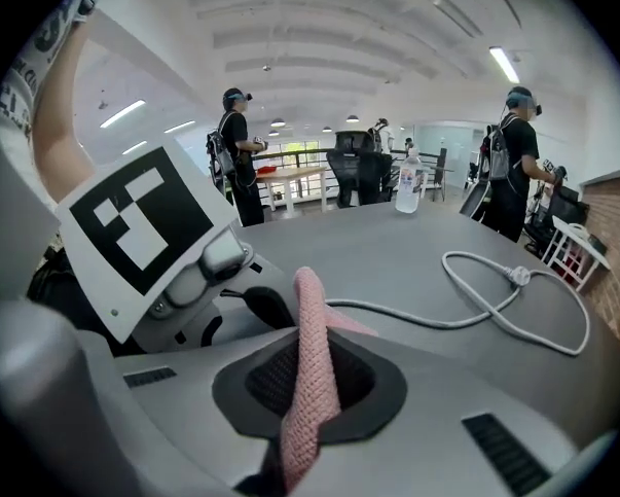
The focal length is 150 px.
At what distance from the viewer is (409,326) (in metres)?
0.158

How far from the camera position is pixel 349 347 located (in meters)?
0.073

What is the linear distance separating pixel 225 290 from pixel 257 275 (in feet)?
0.095

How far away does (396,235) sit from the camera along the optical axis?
342mm

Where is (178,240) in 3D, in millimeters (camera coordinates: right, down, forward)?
(-66, -4, 65)

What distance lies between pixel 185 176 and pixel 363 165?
1.351m

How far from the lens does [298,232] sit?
394 mm

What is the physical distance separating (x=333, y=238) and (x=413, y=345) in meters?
0.262

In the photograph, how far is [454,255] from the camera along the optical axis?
25.4 centimetres

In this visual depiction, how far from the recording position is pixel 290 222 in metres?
0.451

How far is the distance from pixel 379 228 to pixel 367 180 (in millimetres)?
1073

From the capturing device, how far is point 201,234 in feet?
0.246

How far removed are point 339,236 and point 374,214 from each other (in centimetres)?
17.9

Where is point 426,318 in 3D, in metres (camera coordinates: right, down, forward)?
(0.151, 0.091, 0.162)

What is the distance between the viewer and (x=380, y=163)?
1.075 metres

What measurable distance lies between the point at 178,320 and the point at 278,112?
230.72 inches

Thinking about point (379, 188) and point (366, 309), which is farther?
point (379, 188)

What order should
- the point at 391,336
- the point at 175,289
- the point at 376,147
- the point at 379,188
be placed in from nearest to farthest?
the point at 175,289, the point at 391,336, the point at 376,147, the point at 379,188

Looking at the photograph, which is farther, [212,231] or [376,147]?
[376,147]

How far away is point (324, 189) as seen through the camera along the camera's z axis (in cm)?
210.3

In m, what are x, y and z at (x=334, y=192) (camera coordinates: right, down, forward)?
(0.525, -1.194, 3.182)

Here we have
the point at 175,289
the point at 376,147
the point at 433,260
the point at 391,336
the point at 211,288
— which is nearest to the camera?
the point at 175,289

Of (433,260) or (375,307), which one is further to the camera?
(433,260)
